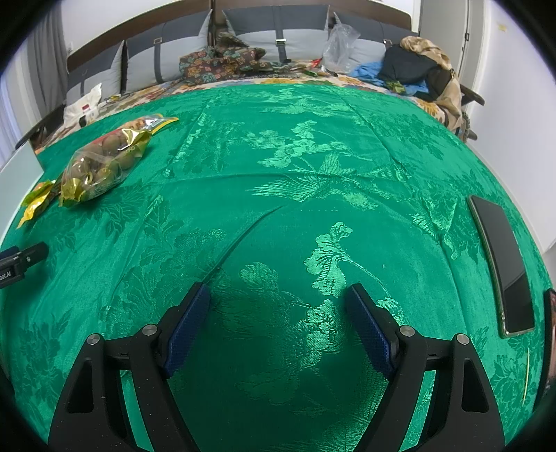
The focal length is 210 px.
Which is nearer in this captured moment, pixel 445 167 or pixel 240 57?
pixel 445 167

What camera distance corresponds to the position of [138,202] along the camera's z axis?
0.170 m

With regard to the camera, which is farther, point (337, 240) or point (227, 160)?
point (227, 160)

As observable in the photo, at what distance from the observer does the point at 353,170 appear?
0.628 feet

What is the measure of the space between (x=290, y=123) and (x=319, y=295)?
0.741 ft

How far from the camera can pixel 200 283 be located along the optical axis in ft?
0.358

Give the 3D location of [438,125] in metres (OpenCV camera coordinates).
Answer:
(0.346, -0.220, 0.313)

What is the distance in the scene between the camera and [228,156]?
0.207 meters

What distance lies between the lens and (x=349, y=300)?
10.9 cm

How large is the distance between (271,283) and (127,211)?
147 mm

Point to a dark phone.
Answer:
(500, 264)

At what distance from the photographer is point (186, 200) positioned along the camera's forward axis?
0.168 metres

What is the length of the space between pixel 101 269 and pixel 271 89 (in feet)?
1.369

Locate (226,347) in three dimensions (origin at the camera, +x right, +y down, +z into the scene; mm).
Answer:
(-26, 63, 101)

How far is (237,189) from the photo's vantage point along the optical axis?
0.175 meters

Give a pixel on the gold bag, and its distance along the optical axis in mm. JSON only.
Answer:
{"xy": [100, 163], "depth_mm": 159}

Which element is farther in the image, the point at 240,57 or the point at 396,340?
the point at 240,57

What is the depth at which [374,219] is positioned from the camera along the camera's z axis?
0.504 feet

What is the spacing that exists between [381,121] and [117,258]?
37.8cm
